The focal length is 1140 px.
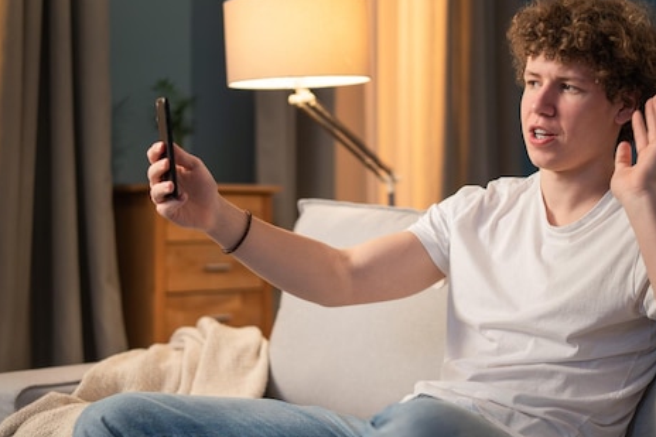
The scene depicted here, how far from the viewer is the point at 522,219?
1800 mm

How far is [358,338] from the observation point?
2180 mm

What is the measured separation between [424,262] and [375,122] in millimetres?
2823

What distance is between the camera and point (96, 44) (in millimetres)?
3570

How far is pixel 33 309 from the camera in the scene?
355 centimetres

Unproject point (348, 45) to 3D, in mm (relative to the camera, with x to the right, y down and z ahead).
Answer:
(55, -464, 3075)

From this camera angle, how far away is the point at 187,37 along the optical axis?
4.11 m

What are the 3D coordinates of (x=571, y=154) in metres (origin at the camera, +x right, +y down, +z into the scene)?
(0.37, -0.10, 1.74)

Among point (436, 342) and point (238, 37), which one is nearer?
point (436, 342)

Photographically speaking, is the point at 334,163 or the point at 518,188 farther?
the point at 334,163

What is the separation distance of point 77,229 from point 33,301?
0.87ft

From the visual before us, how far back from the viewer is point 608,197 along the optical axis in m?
1.72

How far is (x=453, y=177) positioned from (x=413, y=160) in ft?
0.60

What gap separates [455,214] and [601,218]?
261 millimetres

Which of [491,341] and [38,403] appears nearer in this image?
[491,341]

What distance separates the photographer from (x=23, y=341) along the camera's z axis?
3.44m

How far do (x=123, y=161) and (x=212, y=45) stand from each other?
600mm

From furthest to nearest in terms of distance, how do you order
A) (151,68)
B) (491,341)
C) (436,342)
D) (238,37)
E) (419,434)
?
(151,68) > (238,37) > (436,342) > (491,341) > (419,434)

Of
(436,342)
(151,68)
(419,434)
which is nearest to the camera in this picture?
(419,434)

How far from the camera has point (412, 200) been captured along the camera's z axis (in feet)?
15.7

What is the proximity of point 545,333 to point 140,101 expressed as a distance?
2555 millimetres

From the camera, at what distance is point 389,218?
2284mm

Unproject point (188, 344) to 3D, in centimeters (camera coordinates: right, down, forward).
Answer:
(-29, 27, 240)
